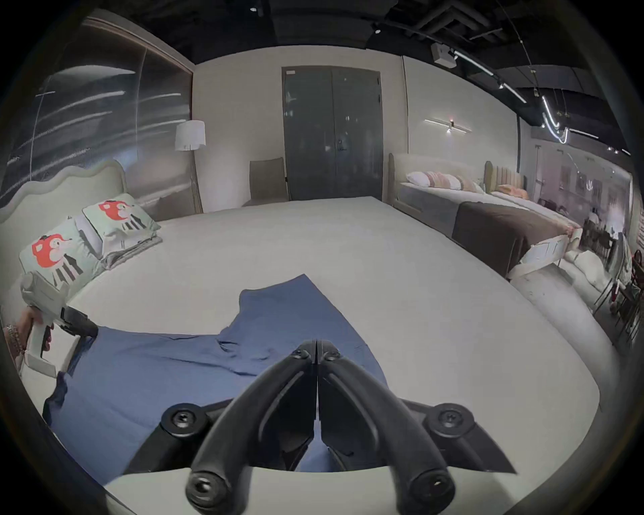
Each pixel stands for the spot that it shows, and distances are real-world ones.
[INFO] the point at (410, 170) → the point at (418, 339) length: 2823 mm
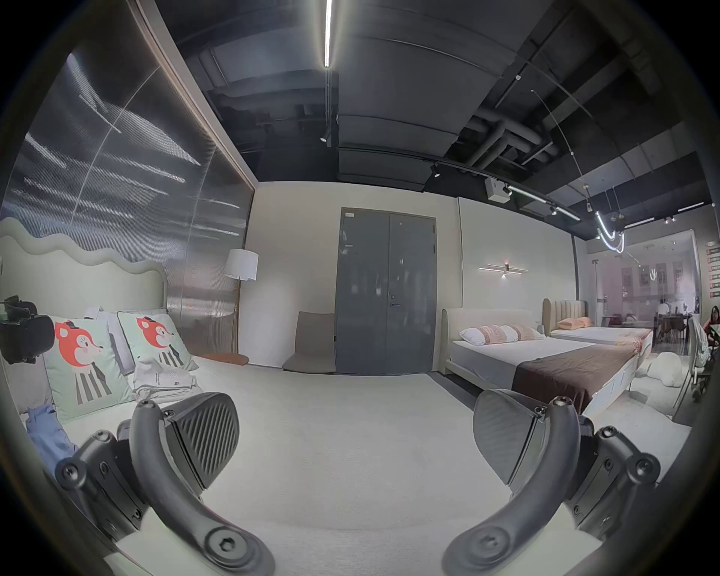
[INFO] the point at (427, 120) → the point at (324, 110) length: 1744 mm
